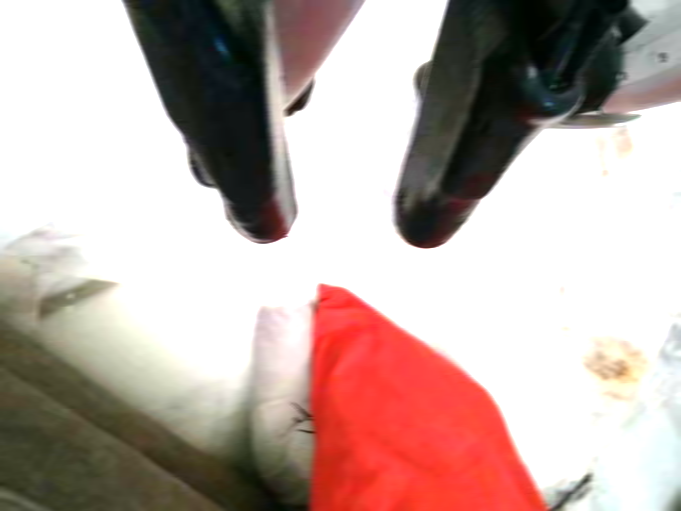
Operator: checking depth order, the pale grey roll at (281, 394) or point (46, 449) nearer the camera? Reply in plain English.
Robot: Between the pale grey roll at (281, 394) and point (46, 449), the one closer to the camera is point (46, 449).
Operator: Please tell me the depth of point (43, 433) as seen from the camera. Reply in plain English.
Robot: Point (43, 433) appears at a camera distance of 0.288 metres.
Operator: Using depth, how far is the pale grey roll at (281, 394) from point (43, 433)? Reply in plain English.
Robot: The distance from the pale grey roll at (281, 394) to point (43, 433) is 0.289 metres.
